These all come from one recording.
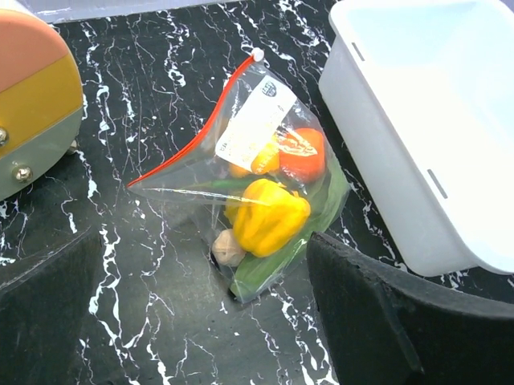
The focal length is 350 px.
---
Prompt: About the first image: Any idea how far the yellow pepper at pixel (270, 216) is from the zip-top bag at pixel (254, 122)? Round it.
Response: 12 centimeters.

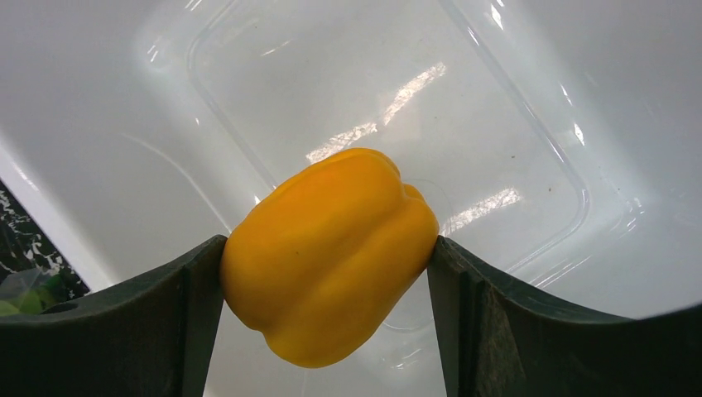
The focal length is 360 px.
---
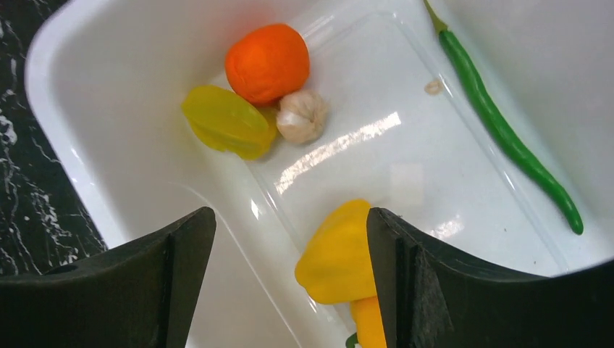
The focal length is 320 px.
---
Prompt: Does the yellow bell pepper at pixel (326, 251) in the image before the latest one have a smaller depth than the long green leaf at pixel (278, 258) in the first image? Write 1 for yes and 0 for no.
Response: 1

